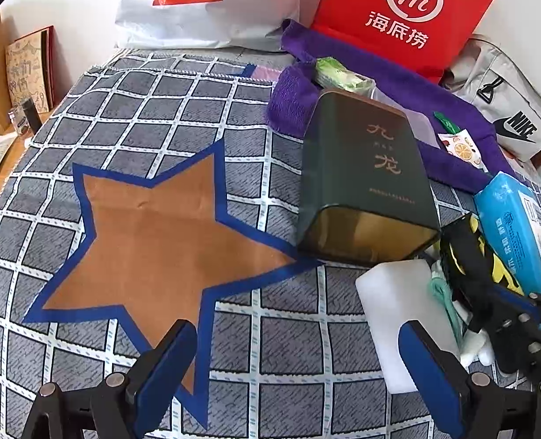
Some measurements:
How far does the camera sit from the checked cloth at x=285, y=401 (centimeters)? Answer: approx. 12.6 centimetres
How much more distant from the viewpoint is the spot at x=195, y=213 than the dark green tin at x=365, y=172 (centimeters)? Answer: approx. 3.4 centimetres
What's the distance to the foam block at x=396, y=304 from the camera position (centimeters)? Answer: approx. 13.8 centimetres
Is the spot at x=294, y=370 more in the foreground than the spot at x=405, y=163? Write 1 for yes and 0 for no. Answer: 1
